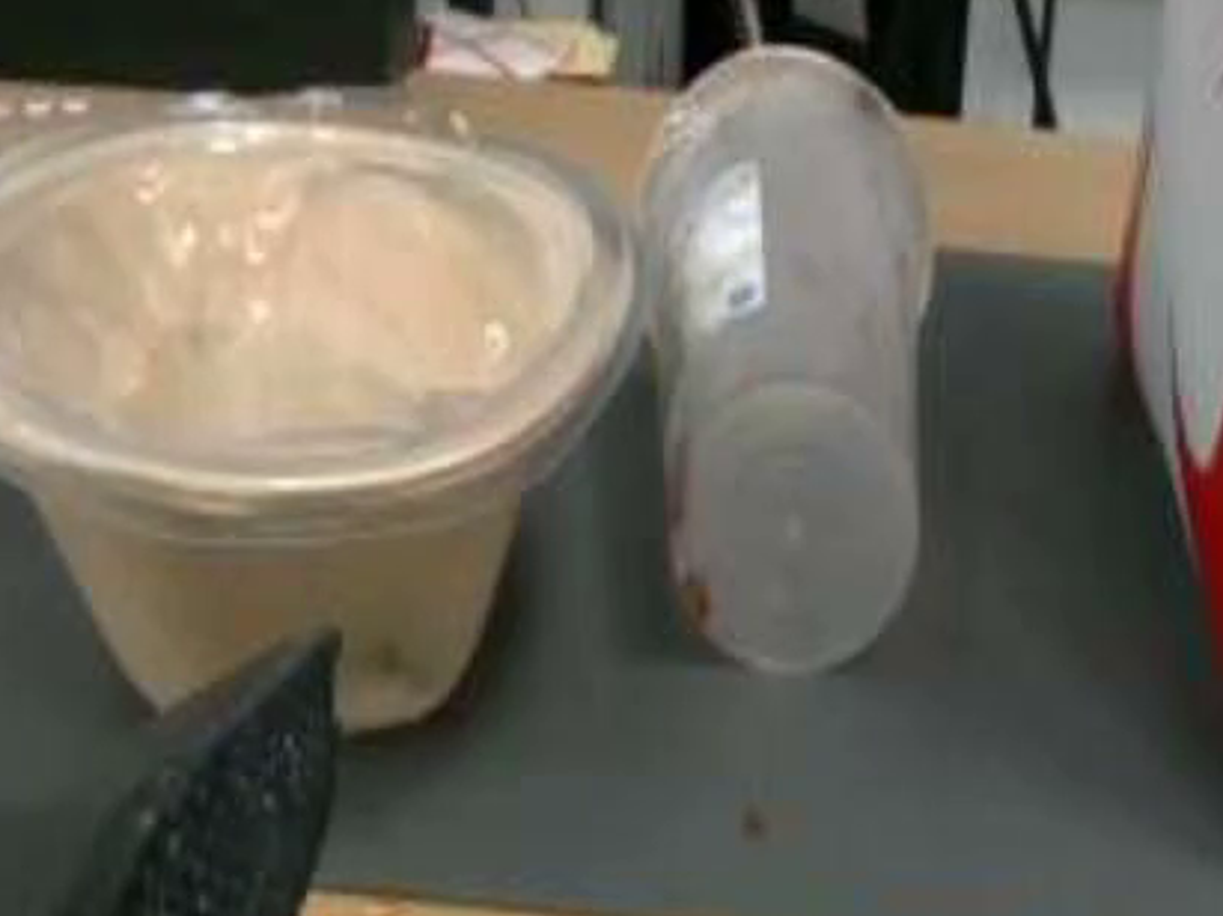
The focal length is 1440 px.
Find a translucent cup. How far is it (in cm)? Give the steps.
Location: (781, 218)
Endpoints: (659, 359), (915, 359)
Apparent size = 915 - 659 = 256 px
True size: about 6.2 cm
Depth = focal length * true size / apparent size = 1440 * 6.2 / 256 = 34.9 cm
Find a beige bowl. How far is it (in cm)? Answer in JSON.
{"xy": [275, 361], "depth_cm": 38.2}
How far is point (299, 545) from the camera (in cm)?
27.3
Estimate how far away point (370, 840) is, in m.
0.274
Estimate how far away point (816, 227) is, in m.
0.370
